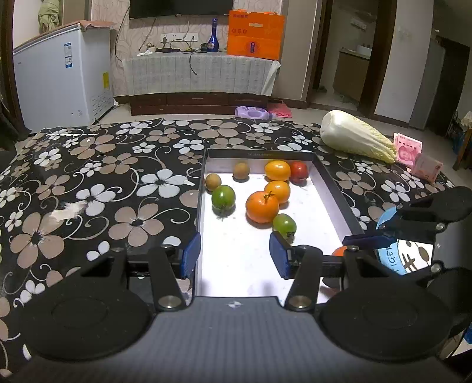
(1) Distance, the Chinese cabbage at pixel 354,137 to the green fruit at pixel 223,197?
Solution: 12.6 inches.
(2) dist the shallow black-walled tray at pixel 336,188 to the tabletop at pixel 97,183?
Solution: 13.9 inches.
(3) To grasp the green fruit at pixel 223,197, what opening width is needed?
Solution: 1.1 inches.
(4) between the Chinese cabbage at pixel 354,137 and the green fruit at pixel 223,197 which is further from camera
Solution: The Chinese cabbage.
